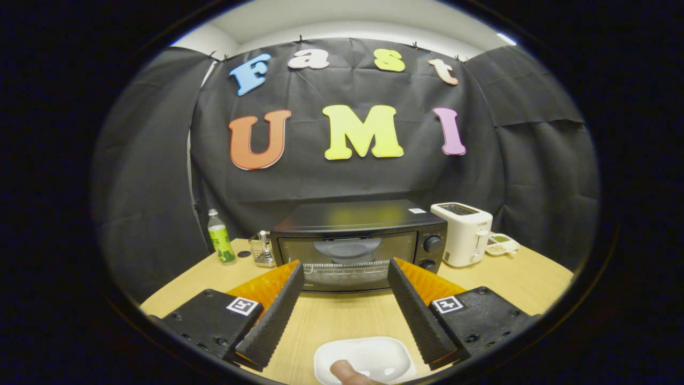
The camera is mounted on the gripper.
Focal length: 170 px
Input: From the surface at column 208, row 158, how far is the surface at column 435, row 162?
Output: 108.5 centimetres
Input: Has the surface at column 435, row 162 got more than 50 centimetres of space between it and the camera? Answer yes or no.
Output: yes
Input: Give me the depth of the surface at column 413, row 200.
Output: 73.2 centimetres
